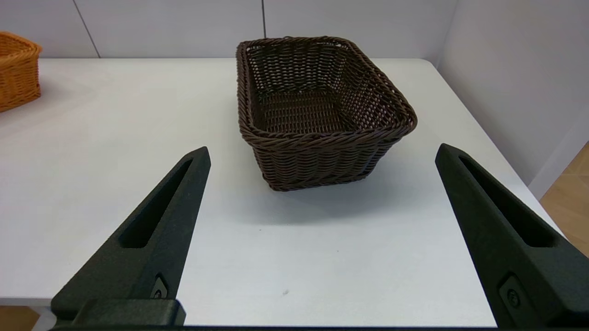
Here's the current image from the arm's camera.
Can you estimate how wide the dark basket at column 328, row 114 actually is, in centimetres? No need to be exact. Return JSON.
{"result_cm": 19}

